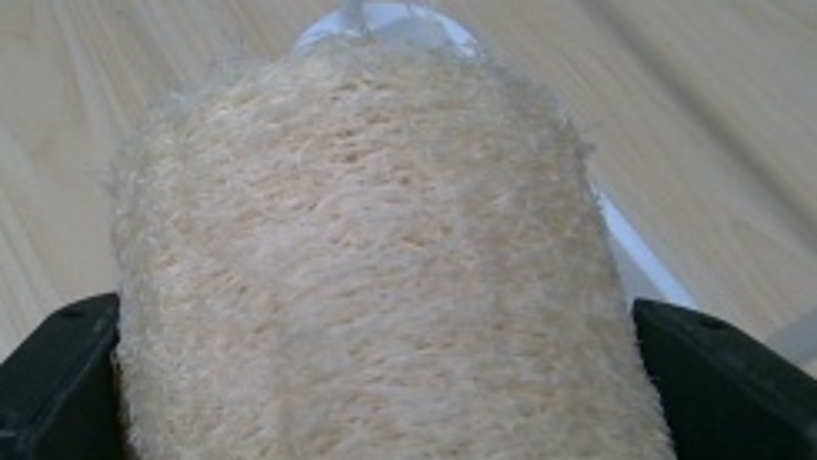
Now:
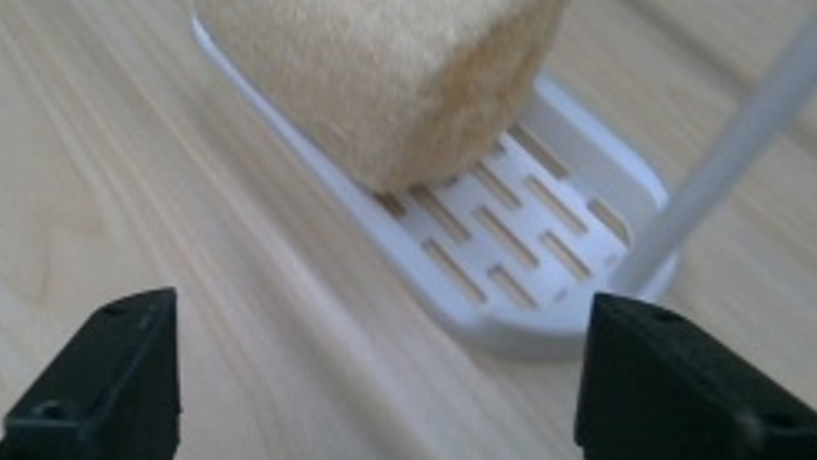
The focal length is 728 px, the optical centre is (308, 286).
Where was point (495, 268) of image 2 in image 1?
hidden
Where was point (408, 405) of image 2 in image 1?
out of view
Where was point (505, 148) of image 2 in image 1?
hidden
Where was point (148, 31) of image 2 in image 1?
hidden
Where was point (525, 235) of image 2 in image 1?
hidden
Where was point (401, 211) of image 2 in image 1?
hidden
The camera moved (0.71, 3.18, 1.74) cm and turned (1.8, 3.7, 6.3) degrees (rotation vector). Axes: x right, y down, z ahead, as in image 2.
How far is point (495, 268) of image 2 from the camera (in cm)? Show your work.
In image 1: hidden, so can't triangulate
Depth by eye ≈ 18.6 cm
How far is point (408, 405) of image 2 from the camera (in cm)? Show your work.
In image 1: out of view, so can't triangulate
Depth by eye ≈ 17.2 cm
